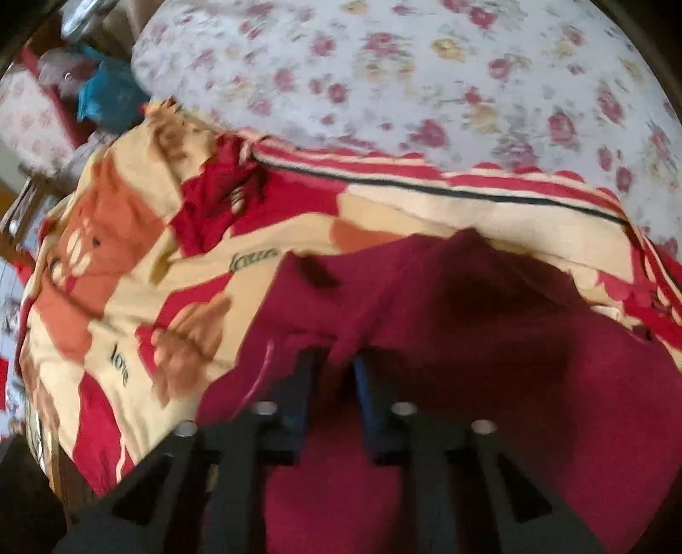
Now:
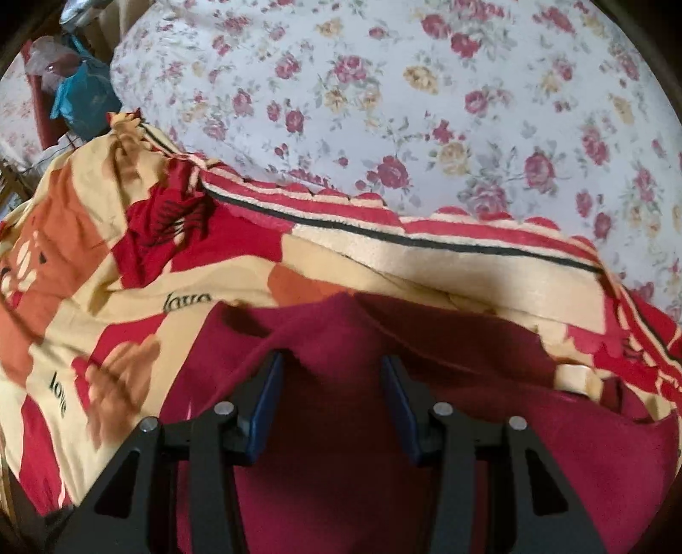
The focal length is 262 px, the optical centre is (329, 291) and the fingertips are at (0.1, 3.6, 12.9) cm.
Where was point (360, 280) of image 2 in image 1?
[413, 229]
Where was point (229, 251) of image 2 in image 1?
[289, 211]
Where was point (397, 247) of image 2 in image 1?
[443, 199]
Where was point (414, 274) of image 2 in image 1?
[460, 223]
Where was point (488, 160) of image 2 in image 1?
[515, 120]
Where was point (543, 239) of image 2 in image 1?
[571, 190]
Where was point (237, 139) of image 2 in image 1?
[283, 113]
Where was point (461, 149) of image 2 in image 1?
[491, 111]
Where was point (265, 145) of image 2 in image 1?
[311, 117]
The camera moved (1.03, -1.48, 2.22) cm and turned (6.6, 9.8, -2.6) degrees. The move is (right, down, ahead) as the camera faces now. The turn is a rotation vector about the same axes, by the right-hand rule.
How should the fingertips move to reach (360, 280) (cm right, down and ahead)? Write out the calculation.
In image 1: (413, 229)
Lens distortion: too large to triangulate
Depth ≈ 17.6 cm
Right of the camera = (x - centre x) × depth / focal length = (360 - 329) × 17.6 / 262 = 2.1 cm
Down from the camera = (y - centre y) × depth / focal length = (280 - 291) × 17.6 / 262 = -0.7 cm
From the fingertips = (right, down, depth) - fingertips = (2.1, -0.7, 17.6) - (0.1, 3.6, 12.9) = (2.0, -4.3, 4.7) cm
Is that point where the fingertips would close? no
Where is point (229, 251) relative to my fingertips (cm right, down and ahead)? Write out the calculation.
In image 1: (289, 211)
Lens distortion: too large to triangulate
Depth ≈ 20.9 cm
Right of the camera ≈ -8.5 cm
Down from the camera ≈ -3.4 cm
From the fingertips = (right, down, depth) - fingertips = (-8.5, -3.4, 20.9) - (0.1, 3.6, 12.9) = (-8.6, -7.0, 8.0) cm
Is that point where the fingertips would close? no
